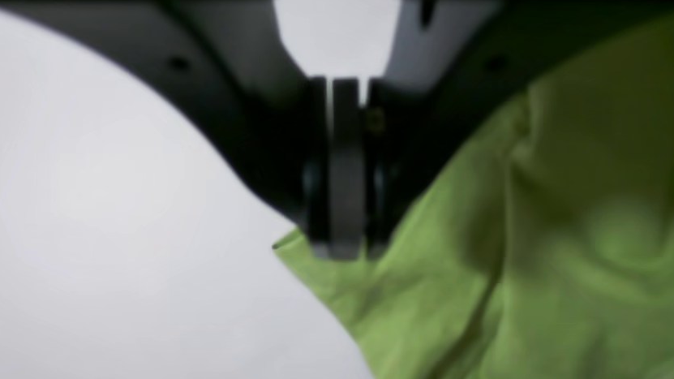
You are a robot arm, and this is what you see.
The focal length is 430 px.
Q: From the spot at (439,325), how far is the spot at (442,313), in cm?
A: 0.6 centimeters
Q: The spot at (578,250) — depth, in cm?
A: 18.8 centimeters
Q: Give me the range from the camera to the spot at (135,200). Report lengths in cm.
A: 20.8 centimeters
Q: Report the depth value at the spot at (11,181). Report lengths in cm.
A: 20.7 centimeters
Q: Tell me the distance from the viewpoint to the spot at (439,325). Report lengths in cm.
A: 20.2 centimeters
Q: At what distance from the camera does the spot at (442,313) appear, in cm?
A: 20.1 centimeters
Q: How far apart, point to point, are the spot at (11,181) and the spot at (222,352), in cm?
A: 13.1 centimeters
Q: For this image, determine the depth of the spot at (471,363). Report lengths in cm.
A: 21.2 centimeters
